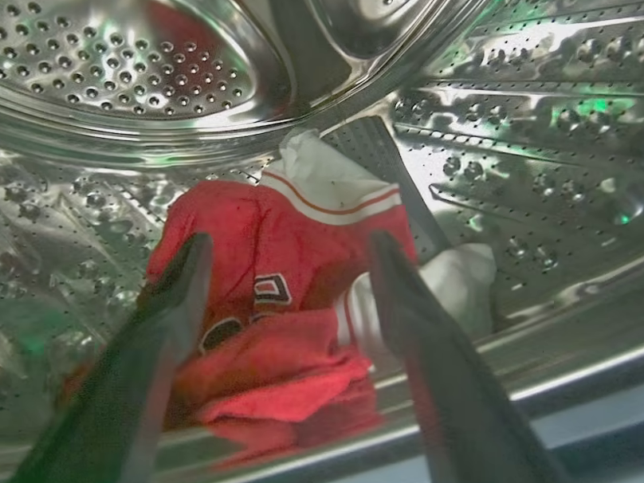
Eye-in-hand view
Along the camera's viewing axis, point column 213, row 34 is 32 cm out.
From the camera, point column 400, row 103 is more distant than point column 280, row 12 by 5 cm.
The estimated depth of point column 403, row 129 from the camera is 35 cm.
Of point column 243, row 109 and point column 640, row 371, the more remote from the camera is point column 243, row 109.
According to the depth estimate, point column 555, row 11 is 29 cm from the camera.
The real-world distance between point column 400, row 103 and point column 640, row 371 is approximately 28 cm.
